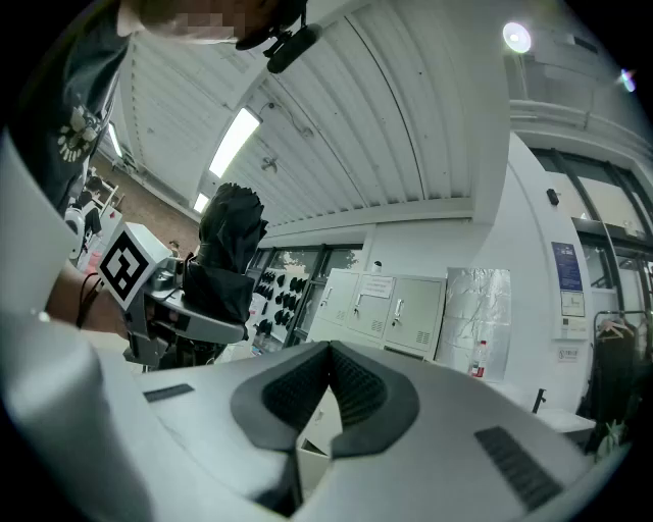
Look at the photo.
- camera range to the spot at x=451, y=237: 131 centimetres
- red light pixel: no red light visible
